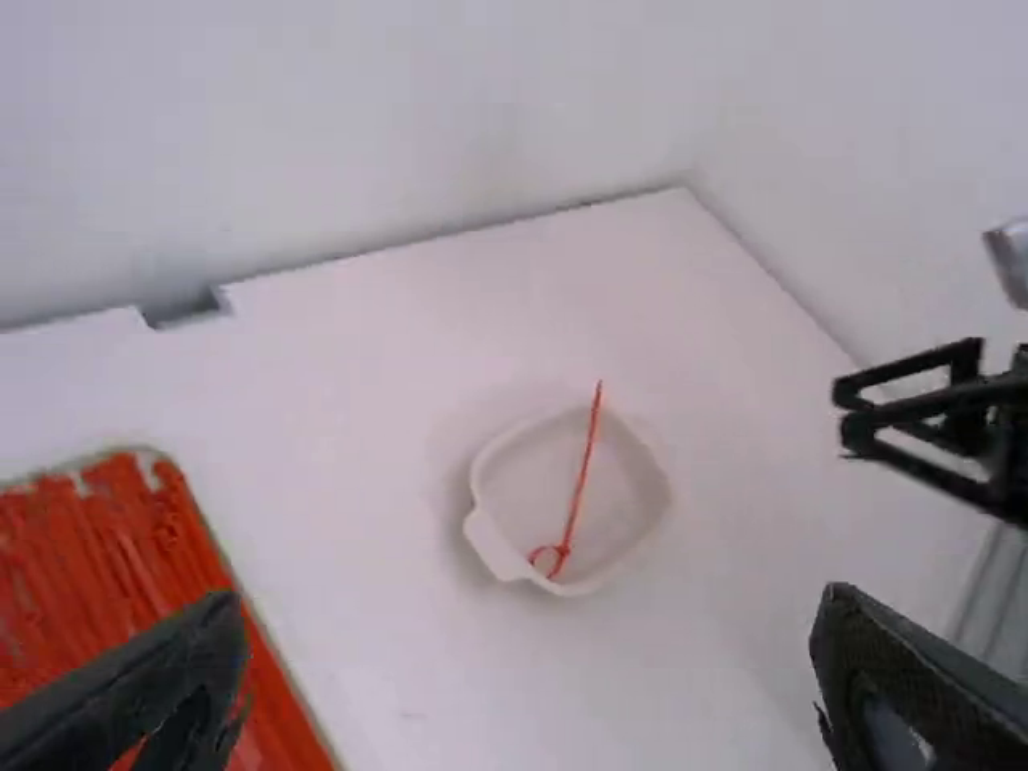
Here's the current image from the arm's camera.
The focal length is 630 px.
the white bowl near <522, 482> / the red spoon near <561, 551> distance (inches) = 3
